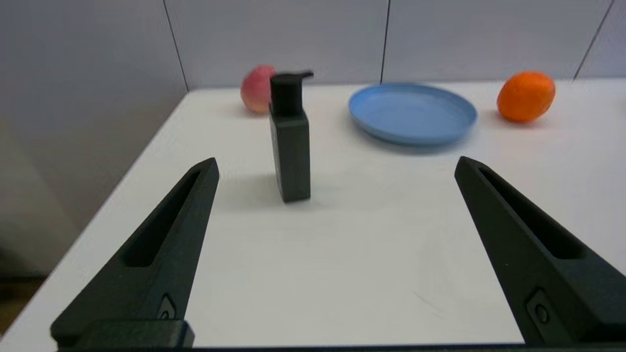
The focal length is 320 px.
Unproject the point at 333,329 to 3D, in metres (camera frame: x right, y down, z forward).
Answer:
(0.012, 0.117, 0.247)

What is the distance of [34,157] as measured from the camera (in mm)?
753

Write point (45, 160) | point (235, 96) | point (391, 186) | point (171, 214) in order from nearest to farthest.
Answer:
point (171, 214), point (391, 186), point (235, 96), point (45, 160)

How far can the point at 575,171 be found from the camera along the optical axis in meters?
0.40

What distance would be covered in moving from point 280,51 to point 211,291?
48.4 cm

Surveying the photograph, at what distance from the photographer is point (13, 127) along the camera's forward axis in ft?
2.30

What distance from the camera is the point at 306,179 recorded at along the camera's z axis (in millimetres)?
353

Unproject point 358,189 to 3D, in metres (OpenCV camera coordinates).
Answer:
(0.049, 0.012, 0.383)

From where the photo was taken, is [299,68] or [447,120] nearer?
[447,120]

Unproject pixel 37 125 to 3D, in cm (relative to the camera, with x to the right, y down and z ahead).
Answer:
(-62.8, -12.2, 70.0)

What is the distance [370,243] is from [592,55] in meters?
0.67

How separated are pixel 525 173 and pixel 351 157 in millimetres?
225

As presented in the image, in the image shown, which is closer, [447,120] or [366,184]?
[366,184]

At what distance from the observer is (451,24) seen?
588 mm

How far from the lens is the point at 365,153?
447mm

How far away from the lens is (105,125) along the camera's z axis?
703mm

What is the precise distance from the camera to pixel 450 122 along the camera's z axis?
1.643ft

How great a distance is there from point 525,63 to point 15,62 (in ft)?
3.33

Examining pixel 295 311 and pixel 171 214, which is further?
pixel 295 311

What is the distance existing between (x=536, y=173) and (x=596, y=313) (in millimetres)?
408

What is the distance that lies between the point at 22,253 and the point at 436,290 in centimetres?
126.7

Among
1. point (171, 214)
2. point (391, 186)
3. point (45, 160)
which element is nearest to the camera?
point (171, 214)

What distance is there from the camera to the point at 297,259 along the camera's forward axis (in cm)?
30.2
